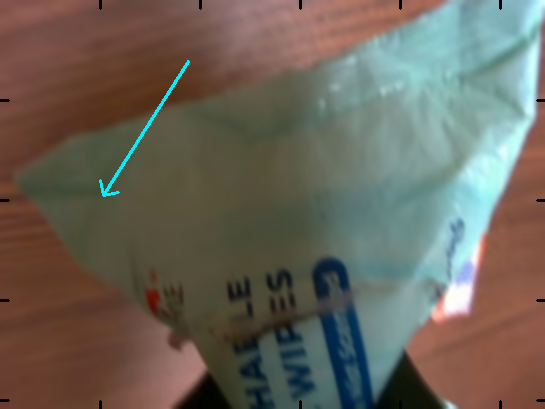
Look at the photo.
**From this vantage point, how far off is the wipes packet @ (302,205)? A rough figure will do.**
21 cm.

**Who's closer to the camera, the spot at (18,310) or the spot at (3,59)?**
The spot at (3,59).

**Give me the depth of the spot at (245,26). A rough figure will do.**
18 cm.

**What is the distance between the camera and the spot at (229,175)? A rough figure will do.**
20 cm.

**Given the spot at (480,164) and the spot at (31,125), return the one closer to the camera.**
The spot at (31,125).

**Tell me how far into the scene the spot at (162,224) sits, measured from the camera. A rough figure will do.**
20 cm.

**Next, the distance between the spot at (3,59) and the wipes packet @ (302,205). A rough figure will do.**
16 cm.

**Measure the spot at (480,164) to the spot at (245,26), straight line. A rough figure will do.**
16 cm.

